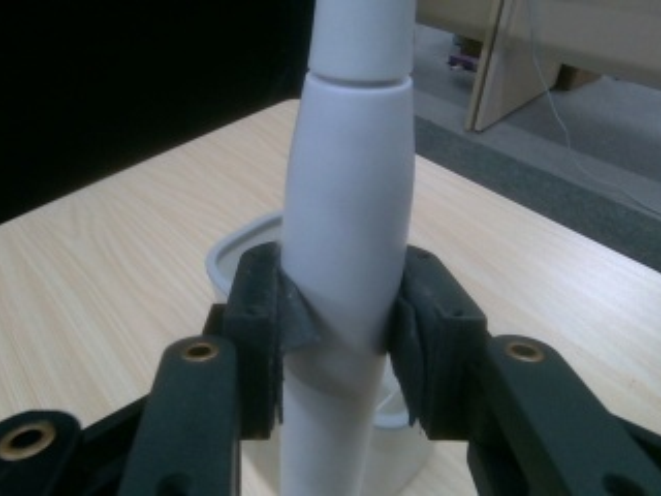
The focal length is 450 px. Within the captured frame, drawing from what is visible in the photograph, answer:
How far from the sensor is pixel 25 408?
0.305 meters

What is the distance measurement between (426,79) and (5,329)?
2.225 metres

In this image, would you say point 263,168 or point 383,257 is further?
point 263,168

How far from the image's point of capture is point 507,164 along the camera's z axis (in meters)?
1.741

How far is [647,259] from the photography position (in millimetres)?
1395

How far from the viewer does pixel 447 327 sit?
0.075m

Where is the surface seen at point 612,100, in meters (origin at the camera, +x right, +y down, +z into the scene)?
(1.235, -0.651, 2.075)

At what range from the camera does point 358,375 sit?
0.095 metres

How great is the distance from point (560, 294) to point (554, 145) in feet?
5.425

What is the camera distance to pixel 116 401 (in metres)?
0.310

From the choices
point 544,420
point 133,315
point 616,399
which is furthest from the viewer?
point 133,315

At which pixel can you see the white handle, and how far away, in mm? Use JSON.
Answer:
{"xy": [348, 207], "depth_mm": 79}

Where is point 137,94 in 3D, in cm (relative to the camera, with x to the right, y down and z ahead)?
(-40.8, -32.6, 91.5)

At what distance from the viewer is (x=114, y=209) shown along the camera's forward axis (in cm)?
46.2

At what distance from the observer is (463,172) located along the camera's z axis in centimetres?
170.3

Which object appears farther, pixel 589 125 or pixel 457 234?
pixel 589 125

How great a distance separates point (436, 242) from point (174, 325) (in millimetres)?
246

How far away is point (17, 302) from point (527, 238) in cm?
46.4
